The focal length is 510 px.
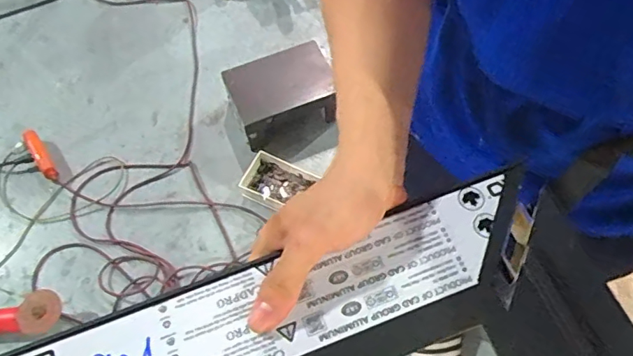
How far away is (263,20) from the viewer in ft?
5.331

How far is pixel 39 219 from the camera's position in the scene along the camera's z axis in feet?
4.581

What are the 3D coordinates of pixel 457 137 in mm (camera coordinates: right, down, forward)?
(144, -41, 519)

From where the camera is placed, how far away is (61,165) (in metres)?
1.447

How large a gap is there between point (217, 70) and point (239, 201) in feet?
1.511

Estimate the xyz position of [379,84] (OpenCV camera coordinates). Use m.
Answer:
(0.042, -0.063, 0.342)

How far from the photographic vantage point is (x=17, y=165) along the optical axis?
4.877ft

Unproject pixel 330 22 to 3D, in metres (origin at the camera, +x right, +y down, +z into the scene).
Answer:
(0.010, -0.113, 0.372)

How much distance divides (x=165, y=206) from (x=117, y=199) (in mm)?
141

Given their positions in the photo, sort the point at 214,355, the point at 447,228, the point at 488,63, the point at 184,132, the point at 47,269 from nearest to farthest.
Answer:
the point at 214,355 → the point at 447,228 → the point at 488,63 → the point at 47,269 → the point at 184,132

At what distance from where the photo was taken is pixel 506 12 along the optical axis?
32.2 cm

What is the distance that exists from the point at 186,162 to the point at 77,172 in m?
0.318

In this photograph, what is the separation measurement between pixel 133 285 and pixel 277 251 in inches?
42.33

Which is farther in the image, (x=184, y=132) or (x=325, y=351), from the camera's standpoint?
(x=184, y=132)

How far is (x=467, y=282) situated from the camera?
327mm

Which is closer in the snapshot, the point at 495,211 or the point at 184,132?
the point at 495,211

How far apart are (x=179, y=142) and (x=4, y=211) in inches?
20.35

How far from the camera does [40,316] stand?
1.229m

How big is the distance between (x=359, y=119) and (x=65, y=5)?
173.5 cm

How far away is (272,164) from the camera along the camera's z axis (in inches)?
54.43

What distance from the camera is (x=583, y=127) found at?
1.269ft

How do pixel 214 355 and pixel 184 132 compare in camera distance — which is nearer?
pixel 214 355

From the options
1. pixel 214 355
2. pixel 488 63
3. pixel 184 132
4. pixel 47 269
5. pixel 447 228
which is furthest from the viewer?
pixel 184 132
